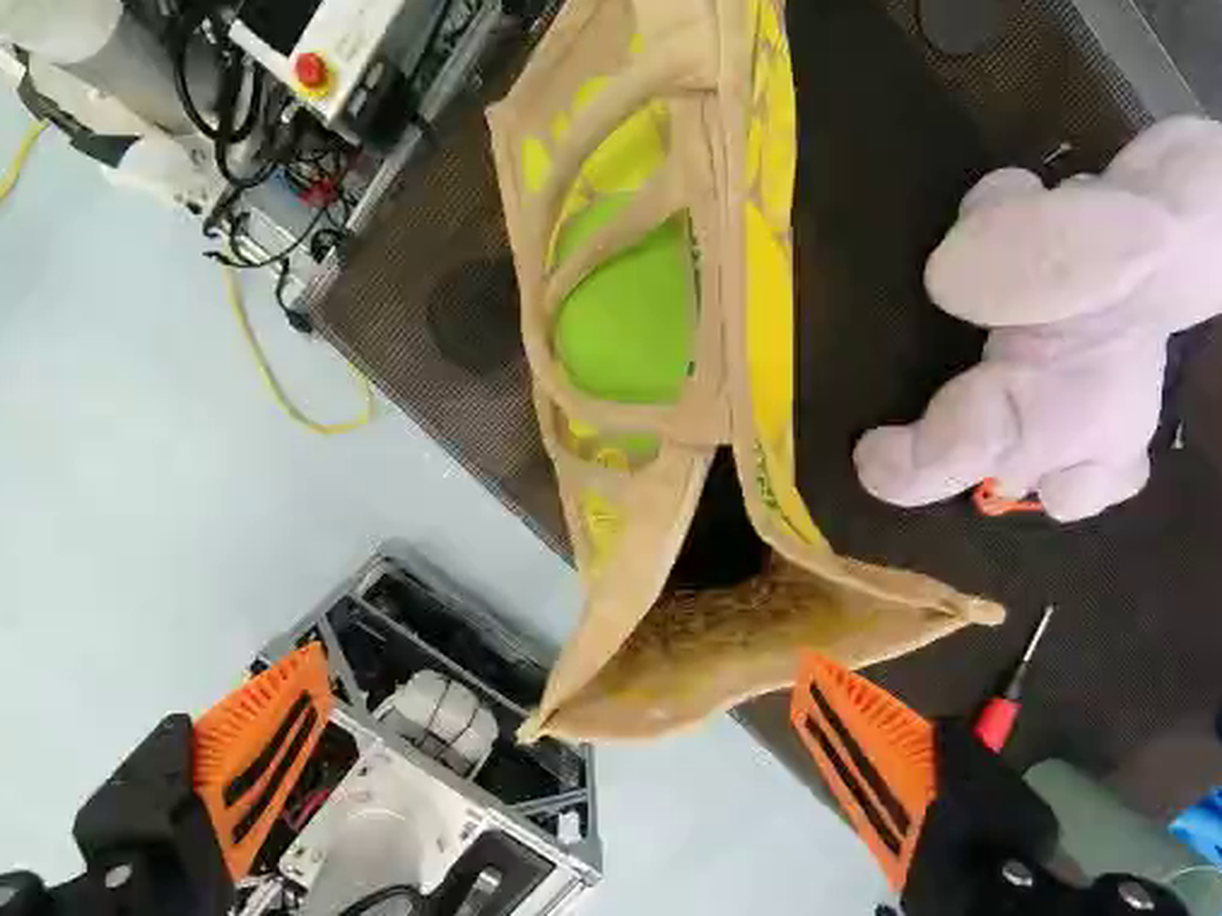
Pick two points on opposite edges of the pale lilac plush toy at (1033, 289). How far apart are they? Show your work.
Physical span ~ 18.3 cm
Opposite edges: (954, 226), (1161, 392)
Span in pixels = sqrt((1161 - 954)**2 + (392 - 226)**2) = 265 px
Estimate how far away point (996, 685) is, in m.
0.60
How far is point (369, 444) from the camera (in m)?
1.18
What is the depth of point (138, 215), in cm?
107.0
